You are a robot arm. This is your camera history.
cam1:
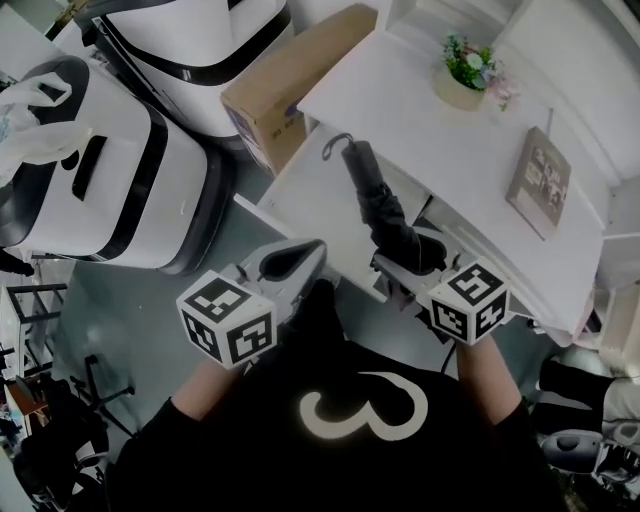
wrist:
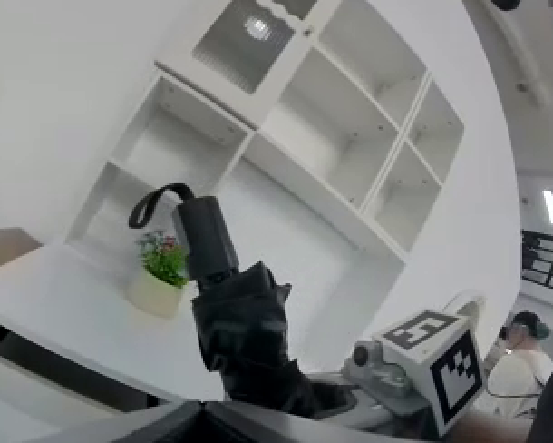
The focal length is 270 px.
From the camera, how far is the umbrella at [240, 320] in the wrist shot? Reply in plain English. The range from the camera to the umbrella at [240, 320] in the wrist shot is 15.8 cm.
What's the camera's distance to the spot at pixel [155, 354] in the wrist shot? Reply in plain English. The depth of the spot at pixel [155, 354] in the wrist shot is 38.9 cm.
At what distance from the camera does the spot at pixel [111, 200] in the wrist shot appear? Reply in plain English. Relative to the camera, the spot at pixel [111, 200] in the wrist shot sits at a depth of 80.1 cm.
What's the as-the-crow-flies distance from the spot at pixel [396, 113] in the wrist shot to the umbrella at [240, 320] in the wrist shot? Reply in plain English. The estimated distance from the umbrella at [240, 320] in the wrist shot to the spot at pixel [396, 113] in the wrist shot is 107.5 cm.
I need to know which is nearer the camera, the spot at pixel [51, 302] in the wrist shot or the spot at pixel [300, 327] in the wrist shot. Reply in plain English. Looking at the spot at pixel [51, 302] in the wrist shot and the spot at pixel [300, 327] in the wrist shot, what sits nearer the lens is the spot at pixel [51, 302] in the wrist shot.
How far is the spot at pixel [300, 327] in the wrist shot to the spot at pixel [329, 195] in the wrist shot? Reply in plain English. The segment joining the spot at pixel [300, 327] in the wrist shot and the spot at pixel [329, 195] in the wrist shot has a length of 59.3 cm.
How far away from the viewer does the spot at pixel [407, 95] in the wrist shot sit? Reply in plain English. The picture puts the spot at pixel [407, 95] in the wrist shot at a depth of 102.1 cm.
